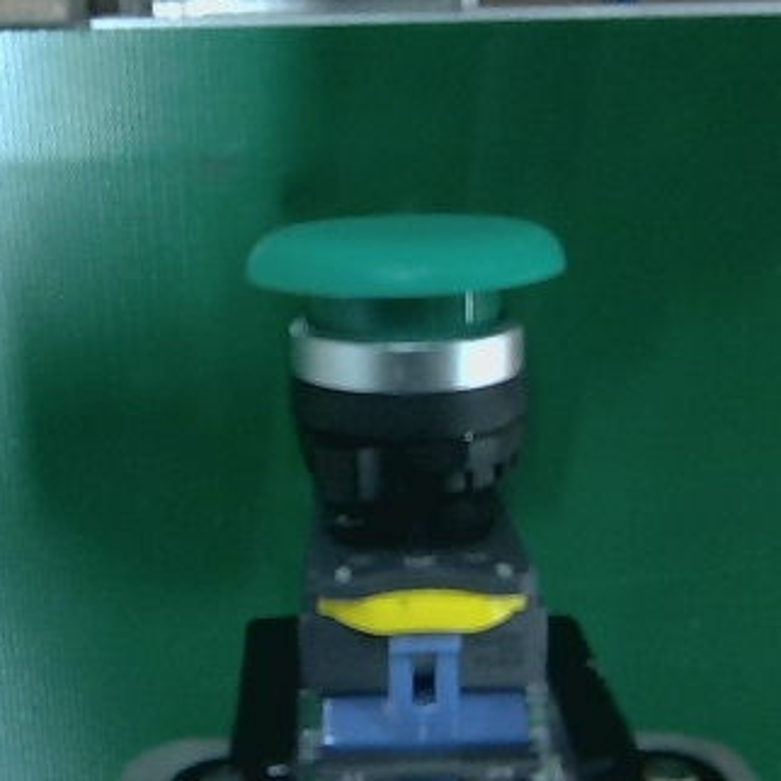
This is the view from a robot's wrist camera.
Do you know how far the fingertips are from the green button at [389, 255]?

That's about 6.6 cm.

